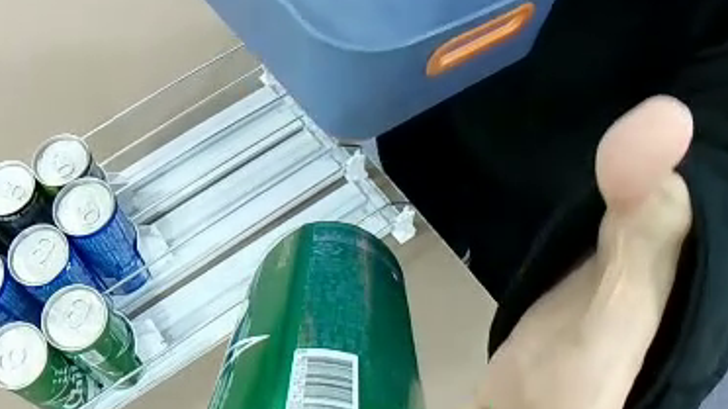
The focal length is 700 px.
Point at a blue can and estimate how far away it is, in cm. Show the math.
Location: (91, 216)
Endpoints: (78, 252), (130, 220)
Span in the image = √((130 − 78)² + (252 − 220)²) = 61 px
Actual span ≈ 5.0 cm
Distance from the camera = focal length × actual span ÷ span in the image = 700 × 5.0 ÷ 61 = 57.4 cm
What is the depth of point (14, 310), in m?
0.543
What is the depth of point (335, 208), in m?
0.676
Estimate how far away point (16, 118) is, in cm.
74.6
